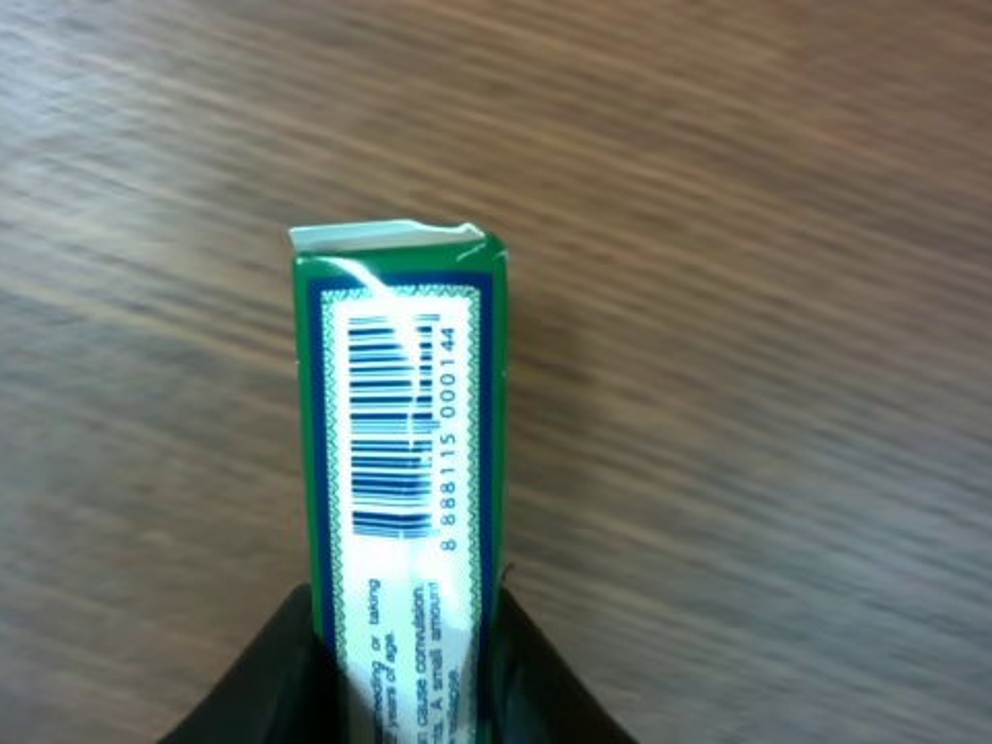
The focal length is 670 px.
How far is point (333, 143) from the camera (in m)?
0.106
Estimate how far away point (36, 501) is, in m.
0.110
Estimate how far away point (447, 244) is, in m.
0.069
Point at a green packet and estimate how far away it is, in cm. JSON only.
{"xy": [397, 280], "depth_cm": 6.8}
